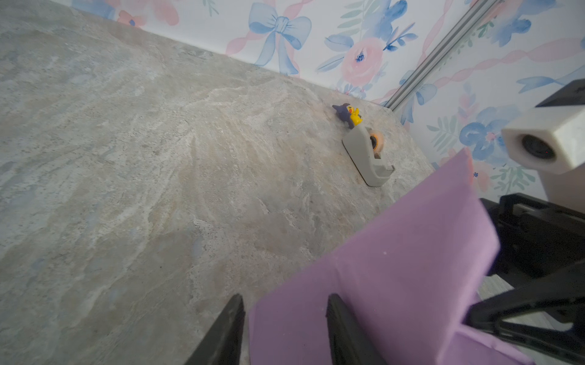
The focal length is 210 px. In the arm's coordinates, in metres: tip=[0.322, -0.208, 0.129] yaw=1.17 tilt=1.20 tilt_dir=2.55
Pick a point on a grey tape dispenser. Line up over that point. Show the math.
Grey tape dispenser: at (369, 158)
Spot straight below the gripper: (226, 335)
Error right in the picture: about 0.220 m
Error up in the picture: about 0.269 m
Picture right, in the arm's axes = (cos(yaw), sin(yaw)) = (cos(1.17), sin(1.17)) = (0.390, 0.921)
Picture up, in the arm's axes = (-sin(yaw), cos(yaw)) = (-0.921, 0.390)
Move = error right * picture right + error up * picture up = 0.220 * (0.390, 0.921) + 0.269 * (-0.921, 0.390) = (-0.162, 0.308) m
Goal = tip + move = (0.322, -0.208) + (-0.162, 0.308) = (0.160, 0.100) m
Distance to move = sqrt((-0.162)^2 + 0.308^2) = 0.348 m
Already lined up (within 0.02 m)? 0.348 >= 0.02, so no
